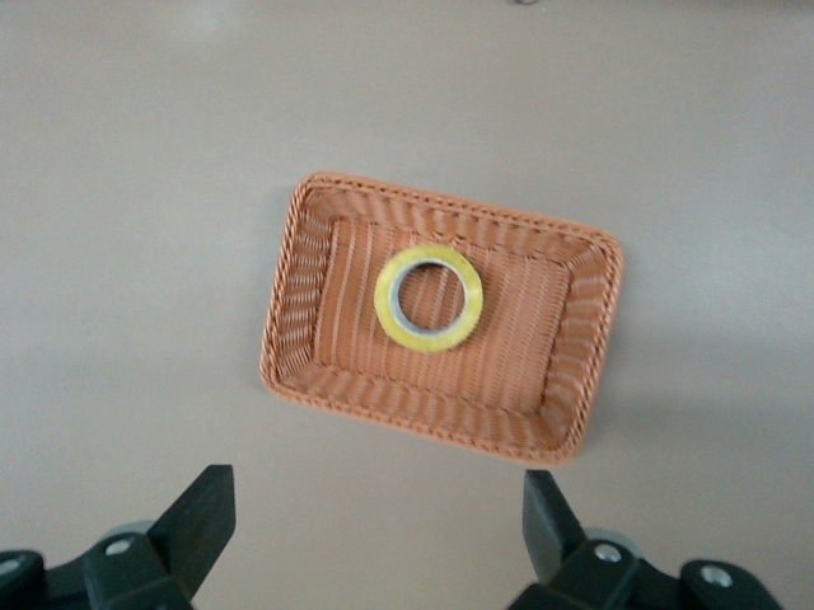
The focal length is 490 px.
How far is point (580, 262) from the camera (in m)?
0.525
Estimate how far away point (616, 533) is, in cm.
55.5
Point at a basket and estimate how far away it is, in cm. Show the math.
Pixel: (302, 295)
Edge pixels: (273, 283), (604, 353)
Size in pixels = √((604 − 273)² + (353 − 283)²) = 338 px
Physical size ≈ 34.7 cm
Distance = focal length × physical size / size in pixels = 490 × 34.7 / 338 = 50.3 cm
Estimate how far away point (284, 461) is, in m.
0.595
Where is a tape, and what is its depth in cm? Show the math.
Pixel: (386, 303)
Edge pixels: (374, 298), (482, 298)
Size in pixels = 482 − 374 = 108 px
Physical size ≈ 11.9 cm
Distance = focal length × physical size / size in pixels = 490 × 11.9 / 108 = 54.0 cm
